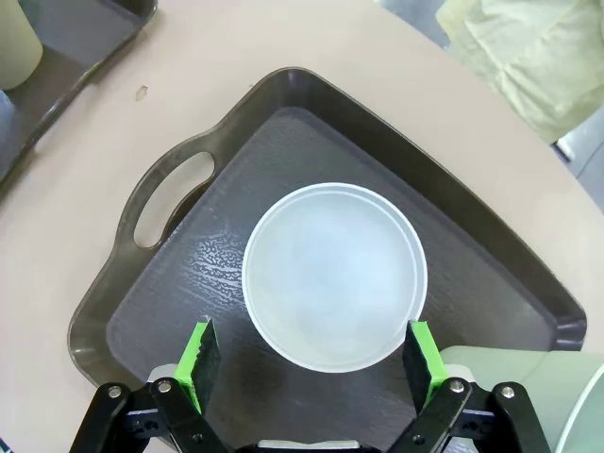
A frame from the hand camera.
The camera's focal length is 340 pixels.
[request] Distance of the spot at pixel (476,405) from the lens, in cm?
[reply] 8.7
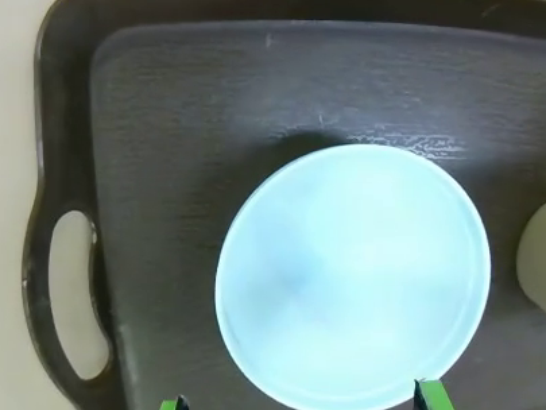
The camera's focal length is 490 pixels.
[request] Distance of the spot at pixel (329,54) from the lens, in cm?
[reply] 22.3
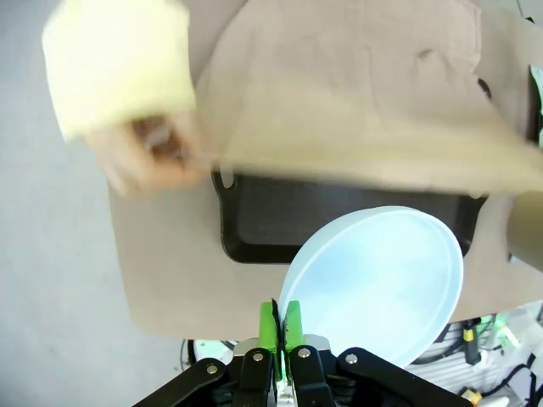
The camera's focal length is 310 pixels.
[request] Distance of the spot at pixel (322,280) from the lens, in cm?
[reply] 15.3
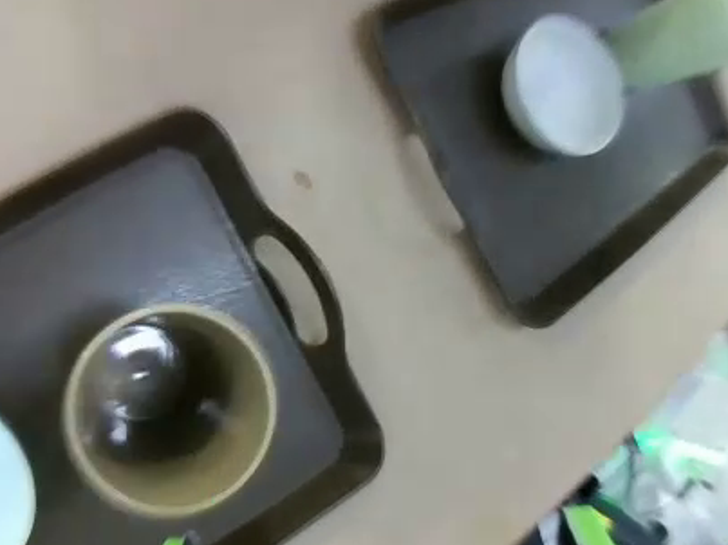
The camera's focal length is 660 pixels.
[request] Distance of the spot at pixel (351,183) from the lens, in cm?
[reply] 47.7
